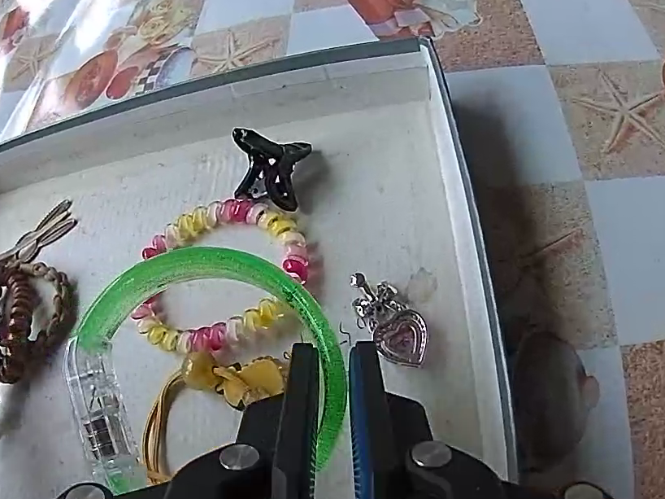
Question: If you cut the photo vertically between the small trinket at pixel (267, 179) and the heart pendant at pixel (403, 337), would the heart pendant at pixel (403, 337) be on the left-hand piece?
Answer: No.

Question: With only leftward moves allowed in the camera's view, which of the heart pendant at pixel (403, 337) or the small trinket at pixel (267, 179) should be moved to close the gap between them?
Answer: The heart pendant.

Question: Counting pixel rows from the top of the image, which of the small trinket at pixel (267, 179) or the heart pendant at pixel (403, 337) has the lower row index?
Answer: The small trinket.

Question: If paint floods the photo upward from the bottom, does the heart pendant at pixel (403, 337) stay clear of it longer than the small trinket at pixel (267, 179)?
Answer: No.

